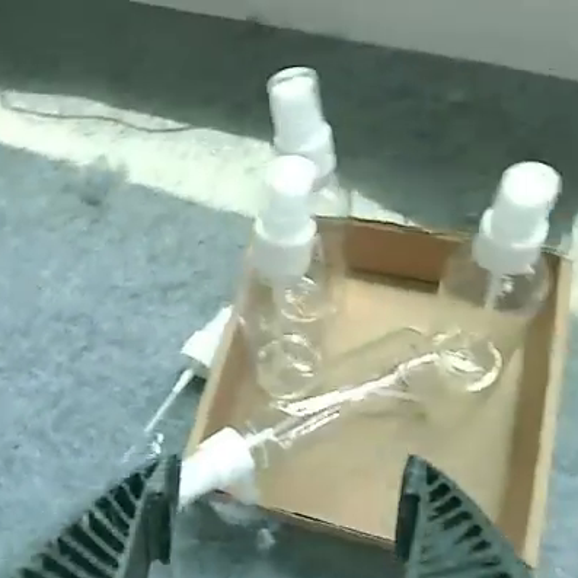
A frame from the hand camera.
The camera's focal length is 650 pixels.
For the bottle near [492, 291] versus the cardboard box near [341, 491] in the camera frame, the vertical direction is up.
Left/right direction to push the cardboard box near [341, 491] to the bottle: right.
